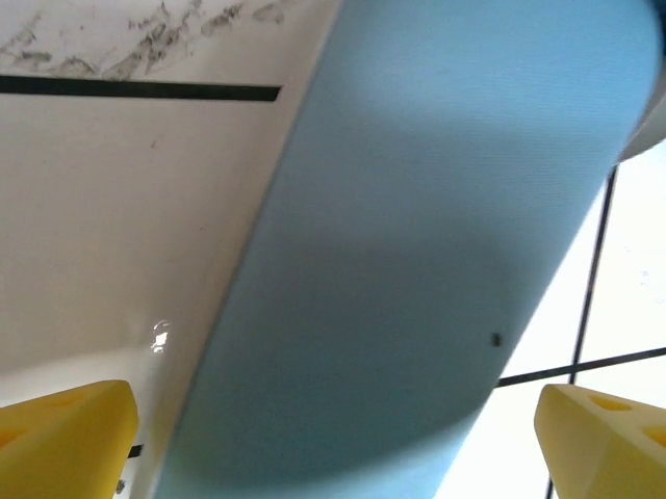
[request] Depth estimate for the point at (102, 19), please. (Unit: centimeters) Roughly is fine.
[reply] 9 cm
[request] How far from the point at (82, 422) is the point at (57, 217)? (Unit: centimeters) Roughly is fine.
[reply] 5 cm
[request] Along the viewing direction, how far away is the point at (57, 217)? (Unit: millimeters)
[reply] 97 mm
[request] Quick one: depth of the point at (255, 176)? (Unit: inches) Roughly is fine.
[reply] 4 in
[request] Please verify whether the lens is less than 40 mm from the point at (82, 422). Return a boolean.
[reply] false
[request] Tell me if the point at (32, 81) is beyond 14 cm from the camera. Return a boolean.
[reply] false
